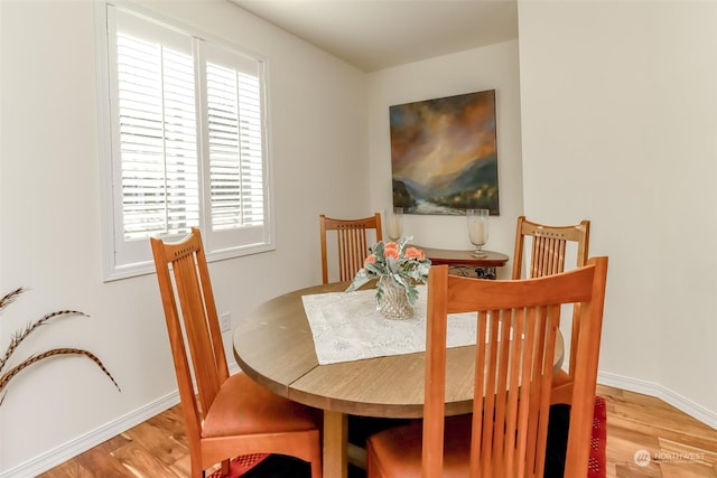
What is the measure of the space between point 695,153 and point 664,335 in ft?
3.35

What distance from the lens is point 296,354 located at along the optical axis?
3.83 feet

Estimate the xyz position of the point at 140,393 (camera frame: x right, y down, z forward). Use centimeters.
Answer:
(-120, 85, 213)

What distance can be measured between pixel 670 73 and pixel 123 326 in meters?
3.24

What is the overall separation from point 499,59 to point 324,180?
6.04ft

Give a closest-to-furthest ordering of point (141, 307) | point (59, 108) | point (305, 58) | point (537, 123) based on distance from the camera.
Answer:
point (59, 108), point (141, 307), point (537, 123), point (305, 58)

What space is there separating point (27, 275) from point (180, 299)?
37.9 inches

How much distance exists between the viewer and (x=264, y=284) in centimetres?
290

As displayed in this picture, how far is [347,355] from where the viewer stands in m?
1.15

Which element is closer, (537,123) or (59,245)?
(59,245)

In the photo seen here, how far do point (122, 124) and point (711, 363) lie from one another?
10.8 feet

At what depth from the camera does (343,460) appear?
3.64 feet

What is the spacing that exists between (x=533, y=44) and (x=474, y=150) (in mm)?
1048

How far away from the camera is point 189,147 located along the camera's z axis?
2357mm

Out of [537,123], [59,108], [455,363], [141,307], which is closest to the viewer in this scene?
[455,363]

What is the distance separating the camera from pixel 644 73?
2195 millimetres

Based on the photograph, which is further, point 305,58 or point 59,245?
point 305,58

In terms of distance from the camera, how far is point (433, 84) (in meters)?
3.68

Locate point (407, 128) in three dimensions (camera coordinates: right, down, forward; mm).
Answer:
(481, -1094, 3805)

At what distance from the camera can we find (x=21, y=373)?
1.68 metres

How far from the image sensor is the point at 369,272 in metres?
1.51

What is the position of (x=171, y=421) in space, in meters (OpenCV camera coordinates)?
(-1.02, 1.00, 2.12)

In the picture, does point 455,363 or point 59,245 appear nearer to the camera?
point 455,363
